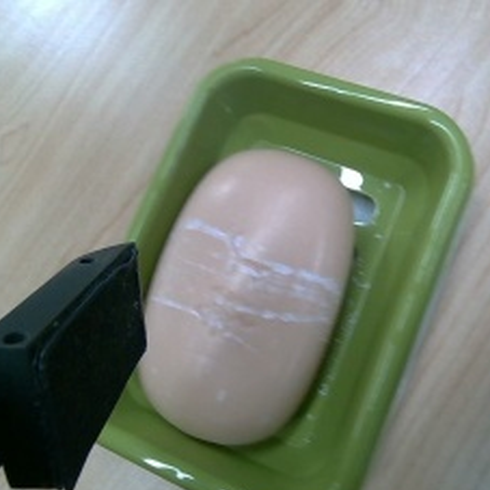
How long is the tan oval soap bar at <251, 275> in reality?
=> 9.2 centimeters
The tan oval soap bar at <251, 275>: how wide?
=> 5.7 centimeters
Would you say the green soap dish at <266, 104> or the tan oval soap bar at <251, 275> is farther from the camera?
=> the green soap dish
